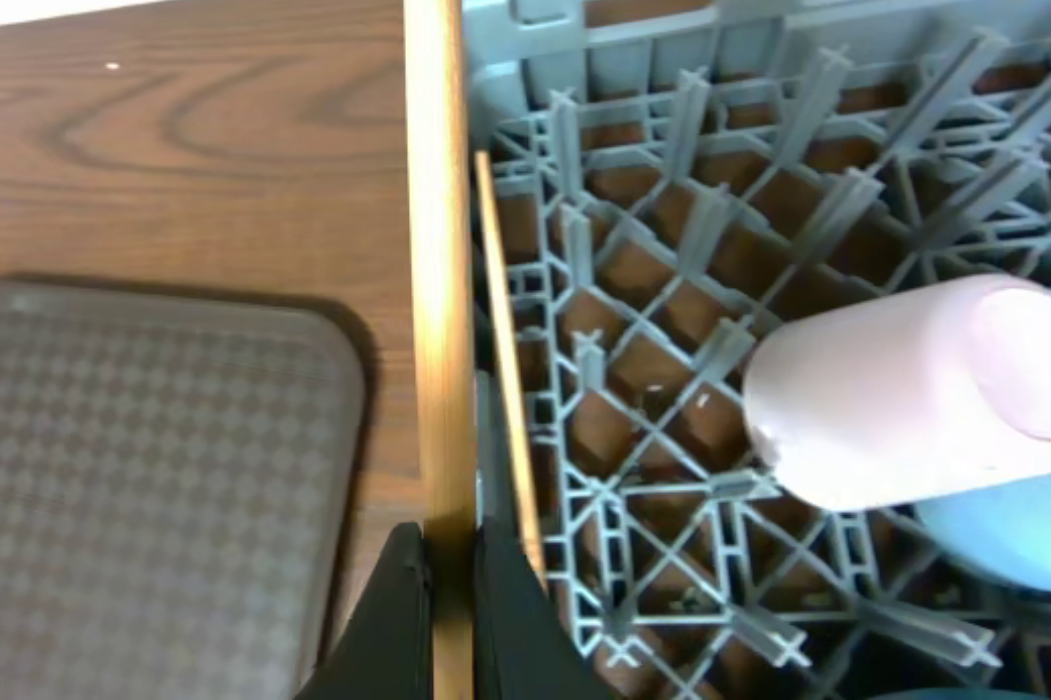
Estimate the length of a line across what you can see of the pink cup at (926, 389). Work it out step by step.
Actual size: about 6.2 cm
Endpoints: (906, 291), (948, 494)
Size in pixels = sqrt((948 - 906)^2 + (494 - 291)^2) = 207 px
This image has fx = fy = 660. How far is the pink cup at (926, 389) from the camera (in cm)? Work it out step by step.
Depth = focal length * actual size / size in pixels = 660 * 6.2 / 207 = 19.8 cm
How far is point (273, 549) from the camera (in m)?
0.34
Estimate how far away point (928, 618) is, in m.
0.24
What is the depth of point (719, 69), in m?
0.34
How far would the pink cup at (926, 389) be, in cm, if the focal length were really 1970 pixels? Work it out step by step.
Depth = focal length * actual size / size in pixels = 1970 * 6.2 / 207 = 59.0 cm
